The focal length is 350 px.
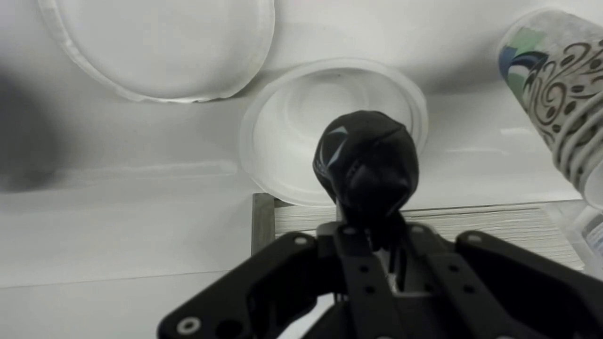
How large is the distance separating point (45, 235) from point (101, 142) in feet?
0.585

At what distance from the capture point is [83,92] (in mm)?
281

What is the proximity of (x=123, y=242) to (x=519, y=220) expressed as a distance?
500 millimetres

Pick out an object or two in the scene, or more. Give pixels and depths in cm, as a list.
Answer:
- white bowl (278, 136): 31.4 cm

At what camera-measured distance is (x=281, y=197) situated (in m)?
0.330

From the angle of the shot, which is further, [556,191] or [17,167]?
[556,191]

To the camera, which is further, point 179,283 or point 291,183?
point 179,283

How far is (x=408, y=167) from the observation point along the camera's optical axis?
13.1cm

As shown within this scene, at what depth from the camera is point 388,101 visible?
286 millimetres

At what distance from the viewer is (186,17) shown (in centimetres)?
22.4

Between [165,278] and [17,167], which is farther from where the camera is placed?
[165,278]

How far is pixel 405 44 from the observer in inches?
10.78

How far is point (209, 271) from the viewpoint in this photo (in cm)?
49.2

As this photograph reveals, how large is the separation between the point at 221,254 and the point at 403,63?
330mm

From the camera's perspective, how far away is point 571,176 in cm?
20.0

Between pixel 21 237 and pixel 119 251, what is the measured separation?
0.106m

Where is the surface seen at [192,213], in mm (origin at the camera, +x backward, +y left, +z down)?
(-402, 129, 50)

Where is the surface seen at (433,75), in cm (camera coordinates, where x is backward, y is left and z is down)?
(-29.7, -11.1, -8.2)
